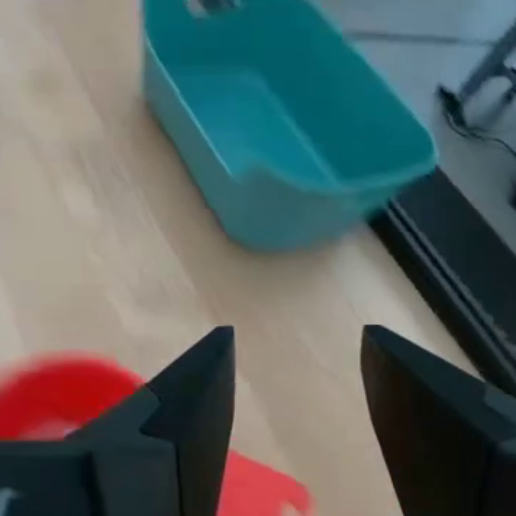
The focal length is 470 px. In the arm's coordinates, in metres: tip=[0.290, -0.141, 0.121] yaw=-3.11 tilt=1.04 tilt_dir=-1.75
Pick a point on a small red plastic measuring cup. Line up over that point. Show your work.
Small red plastic measuring cup: pixel (44, 397)
Where the gripper would land: (172, 471)
Gap right in the picture ≈ -0.059 m
Gap up in the picture ≈ 0.020 m
Picture right, in the arm's axes = (cos(yaw), sin(yaw)) = (cos(-3.11), sin(-3.11)) = (-1.000, -0.032)
Picture up, in the arm's axes = (-sin(yaw), cos(yaw)) = (0.032, -1.000)
Move = gap right × picture right + gap up × picture up = -0.059 × (-1.000, -0.032) + 0.020 × (0.032, -1.000) = (0.060, -0.018) m
Goal = tip + move = (0.290, -0.141) + (0.060, -0.018) = (0.350, -0.159) m
Distance to move = √(0.060² + (-0.018)²) = 0.063 m
Lined up before moving (within 0.02 m)? 0.063 ≥ 0.02, so no
